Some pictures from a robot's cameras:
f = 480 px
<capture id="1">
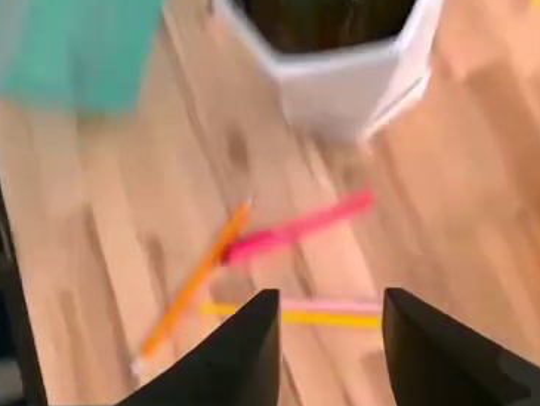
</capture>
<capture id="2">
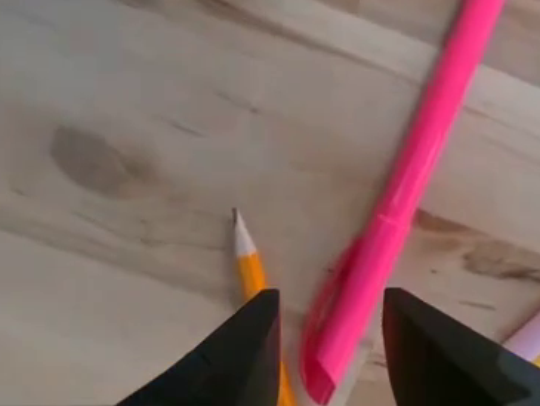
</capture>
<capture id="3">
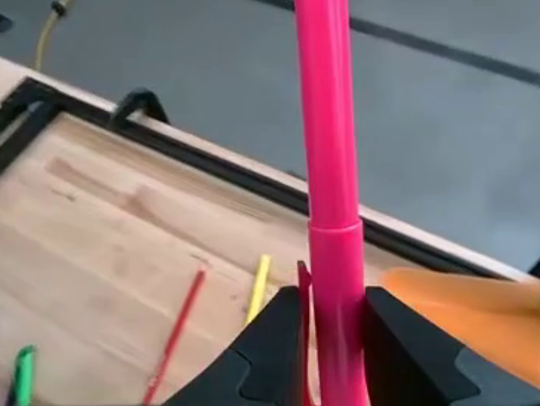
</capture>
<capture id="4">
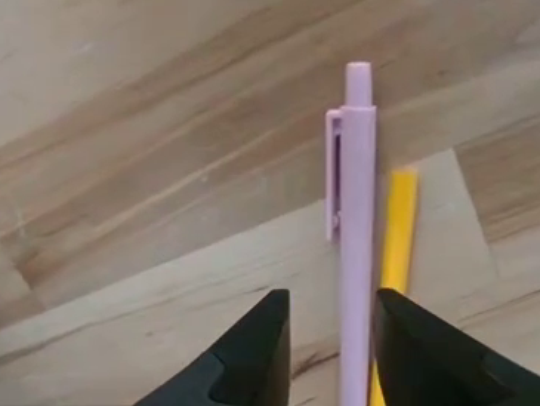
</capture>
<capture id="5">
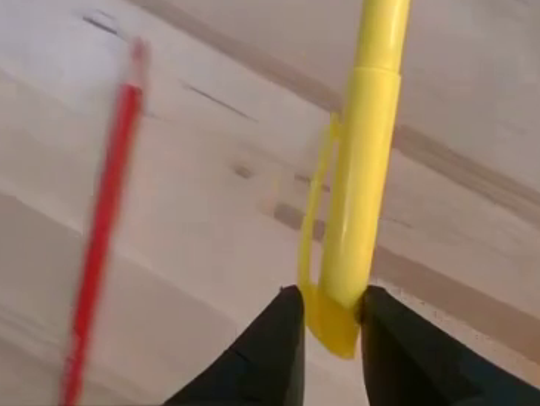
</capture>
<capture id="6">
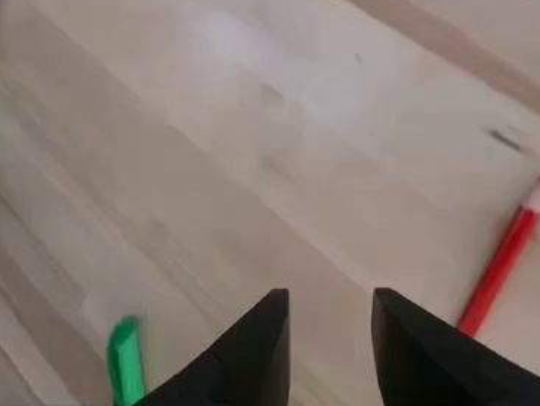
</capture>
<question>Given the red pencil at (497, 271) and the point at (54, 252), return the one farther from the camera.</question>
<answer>The point at (54, 252).</answer>
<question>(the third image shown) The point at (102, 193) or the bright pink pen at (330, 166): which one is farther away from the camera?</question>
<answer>The point at (102, 193).</answer>
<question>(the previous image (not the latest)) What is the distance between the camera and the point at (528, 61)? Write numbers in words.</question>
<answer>Sixteen centimetres.</answer>
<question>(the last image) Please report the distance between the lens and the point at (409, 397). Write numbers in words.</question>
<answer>Eight centimetres.</answer>
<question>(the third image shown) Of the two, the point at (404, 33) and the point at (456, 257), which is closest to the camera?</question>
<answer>The point at (456, 257).</answer>
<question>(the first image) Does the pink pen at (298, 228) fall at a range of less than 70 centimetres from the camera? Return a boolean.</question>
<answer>True</answer>
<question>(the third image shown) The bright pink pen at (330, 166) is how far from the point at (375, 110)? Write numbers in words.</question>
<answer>One hundred eighty-one centimetres.</answer>
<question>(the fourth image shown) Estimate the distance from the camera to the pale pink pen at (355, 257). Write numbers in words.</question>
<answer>Fourteen centimetres.</answer>
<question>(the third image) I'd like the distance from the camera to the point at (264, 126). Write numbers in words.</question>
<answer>One hundred eighty-three centimetres.</answer>
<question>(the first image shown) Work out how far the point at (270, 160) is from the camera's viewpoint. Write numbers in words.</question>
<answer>Forty-two centimetres.</answer>
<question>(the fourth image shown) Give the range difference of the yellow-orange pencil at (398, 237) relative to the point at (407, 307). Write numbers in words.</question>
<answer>Five centimetres.</answer>
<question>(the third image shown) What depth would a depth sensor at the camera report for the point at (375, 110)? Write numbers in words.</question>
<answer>One hundred eighty-three centimetres.</answer>
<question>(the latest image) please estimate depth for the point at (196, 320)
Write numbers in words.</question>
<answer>Twenty-five centimetres.</answer>
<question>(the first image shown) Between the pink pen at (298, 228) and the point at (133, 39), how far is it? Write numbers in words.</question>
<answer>Twenty-six centimetres.</answer>
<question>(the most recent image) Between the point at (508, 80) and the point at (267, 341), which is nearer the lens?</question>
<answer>The point at (267, 341).</answer>
